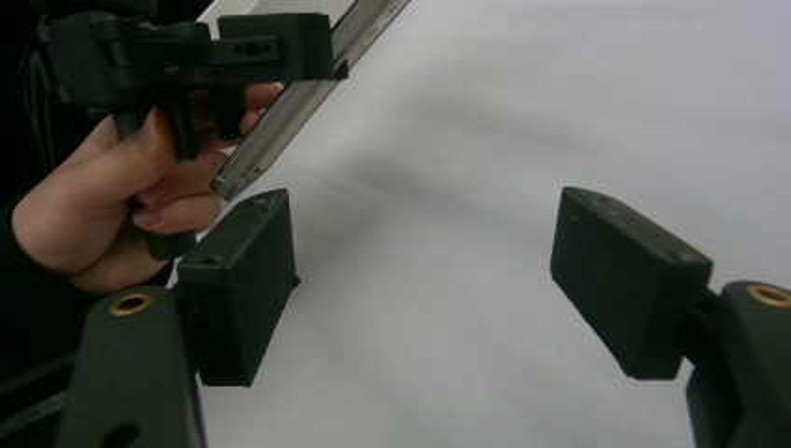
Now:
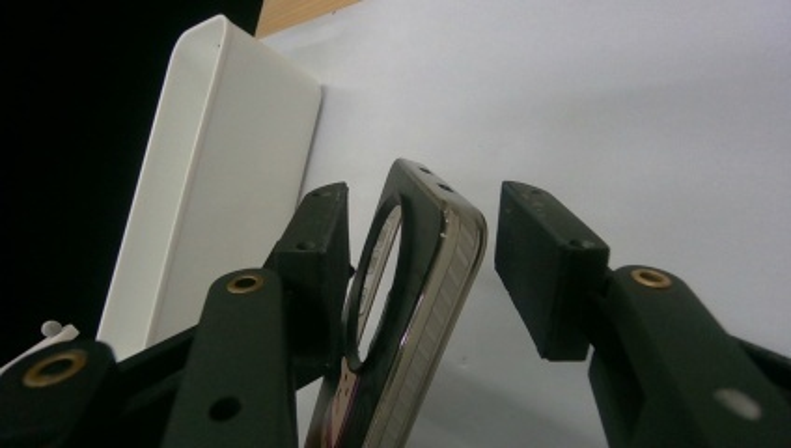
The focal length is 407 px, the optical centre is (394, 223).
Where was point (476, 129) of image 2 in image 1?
[496, 35]
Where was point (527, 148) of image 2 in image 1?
[528, 48]
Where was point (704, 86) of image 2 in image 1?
[660, 21]
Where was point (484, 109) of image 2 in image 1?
[507, 24]
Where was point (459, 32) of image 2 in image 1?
out of view
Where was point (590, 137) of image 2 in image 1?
[575, 44]
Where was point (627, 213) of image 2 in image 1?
[583, 89]
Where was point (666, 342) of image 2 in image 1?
on the gripper
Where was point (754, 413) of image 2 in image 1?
on the gripper
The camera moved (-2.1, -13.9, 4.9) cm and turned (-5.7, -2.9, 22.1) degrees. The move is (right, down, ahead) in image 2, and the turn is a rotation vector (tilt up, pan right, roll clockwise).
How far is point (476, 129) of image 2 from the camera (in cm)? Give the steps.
Match in image 1: (496, 35)
Lens distortion: small
Corrected for the turn = (496, 35) rotated by (5.7, 2.9, -22.1) degrees = (432, -49)
Shift in y = -49 − 129 = -178 px
Pixels from centre = -49 − 223 = -272 px
Depth = (focal length × move down − pixels from centre × move ahead) ÷ shift = (407 × (-13.9) − (-272) × 4.9) ÷ (-178) = (-5657.3 − (-1332.8)) ÷ (-178) = -4324.5 ÷ (-178) = 24.3 cm
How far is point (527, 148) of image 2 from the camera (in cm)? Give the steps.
Match in image 1: (528, 48)
Lens distortion: small
Corrected for the turn = (528, 48) rotated by (5.7, 2.9, -22.1) degrees = (469, -50)
Shift in y = -50 − 148 = -198 px
Pixels from centre = -50 − 223 = -273 px
Depth = (focal length × move down − pixels from centre × move ahead) ÷ shift = (407 × (-13.9) − (-273) × 4.9) ÷ (-198) = (-5657.3 − (-1337.7)) ÷ (-198) = -4319.6 ÷ (-198) = 21.8 cm
